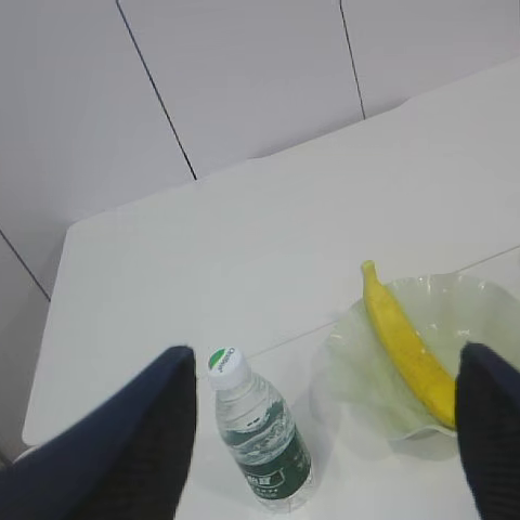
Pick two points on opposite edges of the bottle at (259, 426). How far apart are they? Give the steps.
Actual size ≈ 5.7 cm
Opposite edges: (226, 443), (290, 411)
Apparent size = √((290 - 226)² + (443 - 411)²) = 72 px
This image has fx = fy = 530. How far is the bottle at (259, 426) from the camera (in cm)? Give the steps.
Depth = focal length × actual size / apparent size = 530 × 5.7 / 72 = 42.0 cm
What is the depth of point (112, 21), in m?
0.938
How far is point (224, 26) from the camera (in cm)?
99.6
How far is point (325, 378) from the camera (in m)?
0.600
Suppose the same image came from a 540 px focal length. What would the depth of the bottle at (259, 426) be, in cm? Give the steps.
Depth = focal length × actual size / apparent size = 540 × 5.7 / 72 = 42.8 cm
